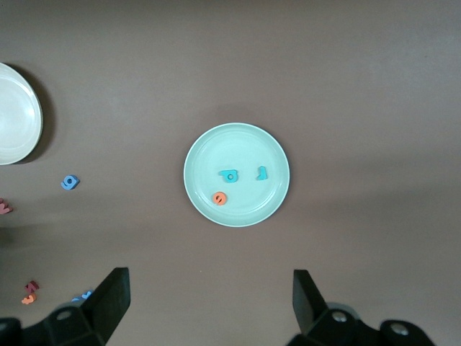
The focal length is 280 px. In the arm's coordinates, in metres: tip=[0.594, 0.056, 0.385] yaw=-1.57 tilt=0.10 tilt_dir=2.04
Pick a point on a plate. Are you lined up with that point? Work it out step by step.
Plate: pixel (235, 166)
Spot straight below the gripper: (242, 173)
Offset right in the picture: about -0.013 m
Offset up in the picture: about 0.014 m
Picture right, in the arm's axes = (cos(yaw), sin(yaw)) = (cos(-1.57), sin(-1.57)) = (0.001, -1.000)
Picture up, in the arm's axes = (-sin(yaw), cos(yaw)) = (1.000, 0.001)
Move = offset right * picture right + offset up * picture up = -0.013 * (0.001, -1.000) + 0.014 * (1.000, 0.001) = (0.014, 0.013) m
New position = tip + move = (0.594, 0.056) + (0.014, 0.013) = (0.608, 0.069) m
Length of the move = sqrt(0.014^2 + 0.013^2) = 0.019 m
Lined up (within 0.02 m)? 0.019 < 0.02, so yes
